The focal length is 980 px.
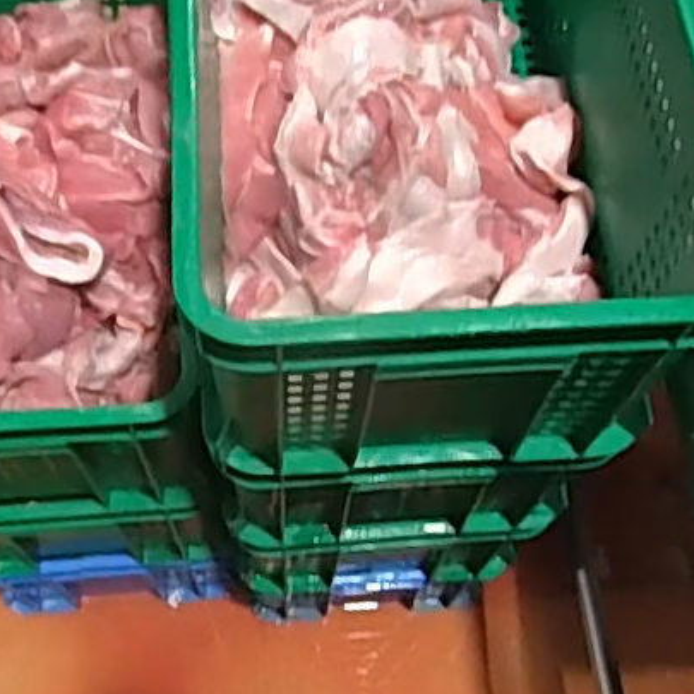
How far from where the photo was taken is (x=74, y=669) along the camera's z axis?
4.510 ft

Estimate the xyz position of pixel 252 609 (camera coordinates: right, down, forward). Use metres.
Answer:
(-0.137, 0.378, 1.400)

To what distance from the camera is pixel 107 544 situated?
1208mm

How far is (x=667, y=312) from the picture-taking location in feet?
1.87

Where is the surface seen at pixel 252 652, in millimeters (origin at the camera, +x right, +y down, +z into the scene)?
(-136, 437, 1391)

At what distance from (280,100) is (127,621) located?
92.0 cm

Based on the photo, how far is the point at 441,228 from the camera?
762 mm

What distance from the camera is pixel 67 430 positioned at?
0.79 m

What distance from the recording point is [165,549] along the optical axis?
1186 mm

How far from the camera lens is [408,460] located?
777mm

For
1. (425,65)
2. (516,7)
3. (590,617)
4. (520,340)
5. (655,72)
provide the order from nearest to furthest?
(520,340) < (655,72) < (425,65) < (516,7) < (590,617)

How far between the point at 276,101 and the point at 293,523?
43.0 centimetres

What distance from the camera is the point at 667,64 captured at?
686 millimetres

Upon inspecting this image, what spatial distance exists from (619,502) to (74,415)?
3.050 ft

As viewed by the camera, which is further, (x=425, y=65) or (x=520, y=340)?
(x=425, y=65)

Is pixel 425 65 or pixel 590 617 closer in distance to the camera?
pixel 425 65

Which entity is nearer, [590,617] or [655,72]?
[655,72]

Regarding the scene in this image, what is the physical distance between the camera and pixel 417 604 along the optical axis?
4.675 feet

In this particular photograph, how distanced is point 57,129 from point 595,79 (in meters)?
0.47

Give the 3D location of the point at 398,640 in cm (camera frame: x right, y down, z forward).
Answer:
(7.3, 42.7, 142.1)

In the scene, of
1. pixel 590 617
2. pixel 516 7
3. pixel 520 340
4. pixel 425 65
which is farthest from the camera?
pixel 590 617

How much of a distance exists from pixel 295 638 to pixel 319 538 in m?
0.47

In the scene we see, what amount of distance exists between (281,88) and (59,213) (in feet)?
0.74
